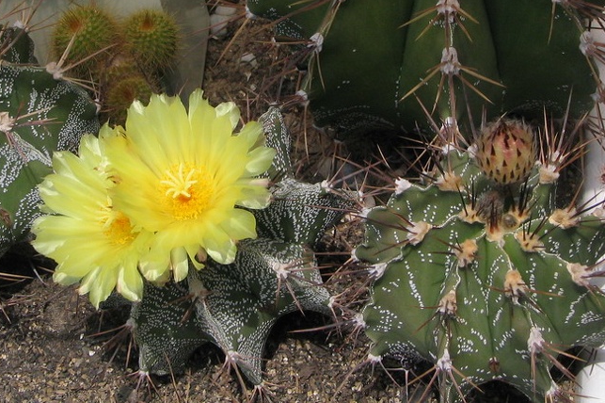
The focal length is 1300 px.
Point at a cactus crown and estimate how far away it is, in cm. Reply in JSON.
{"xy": [490, 265], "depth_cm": 51.9}
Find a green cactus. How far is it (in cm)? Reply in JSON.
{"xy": [245, 280], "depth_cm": 57.6}
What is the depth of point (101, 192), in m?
0.559
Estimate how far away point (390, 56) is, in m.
0.598
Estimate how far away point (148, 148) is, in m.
0.551
